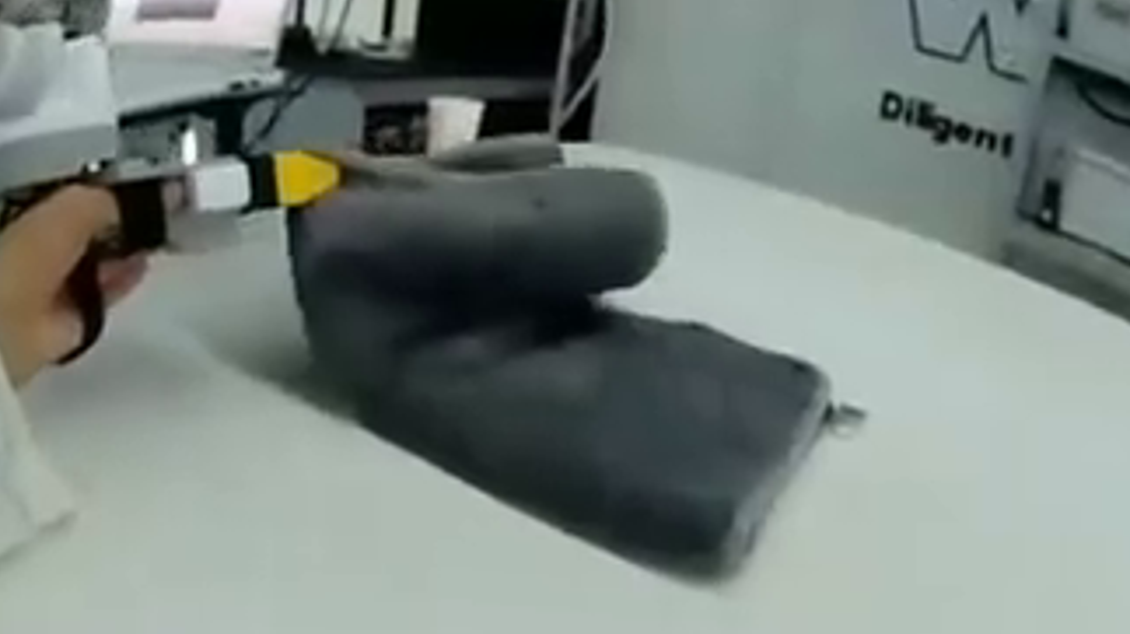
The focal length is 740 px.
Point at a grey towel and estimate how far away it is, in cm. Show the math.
Pixel: (449, 278)
Edge pixels: (313, 206), (801, 451)
Size in pixels = √((801 - 313)² + (451 - 206)²) = 546 px
Real size ≈ 27.0 cm
Distance from the camera = focal length · real size / size in pixels = 740 · 27.0 / 546 = 36.6 cm
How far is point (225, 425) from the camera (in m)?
0.345
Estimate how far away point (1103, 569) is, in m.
0.302
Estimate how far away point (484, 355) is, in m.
0.369
